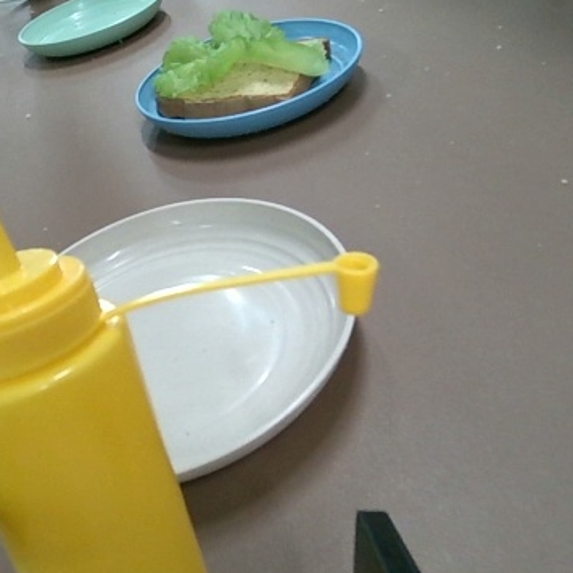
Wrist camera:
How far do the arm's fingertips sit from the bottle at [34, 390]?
Around 0.066m to the bottle at [34, 390].

